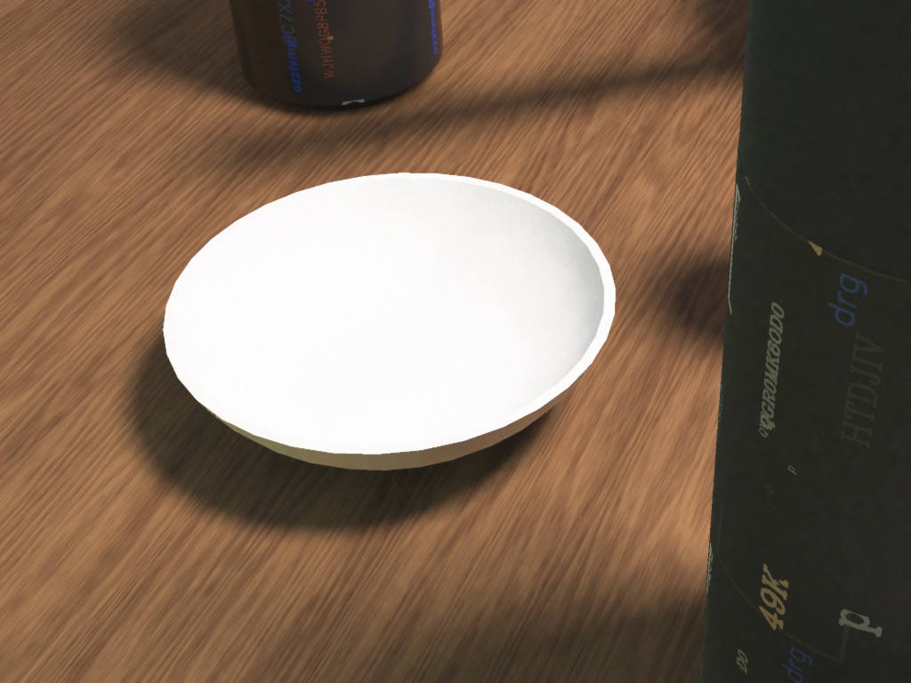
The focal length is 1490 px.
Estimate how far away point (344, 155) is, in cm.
53.5
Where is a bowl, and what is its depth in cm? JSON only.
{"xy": [390, 319], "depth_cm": 45.3}
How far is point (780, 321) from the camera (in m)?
0.242
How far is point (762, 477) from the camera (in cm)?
26.6
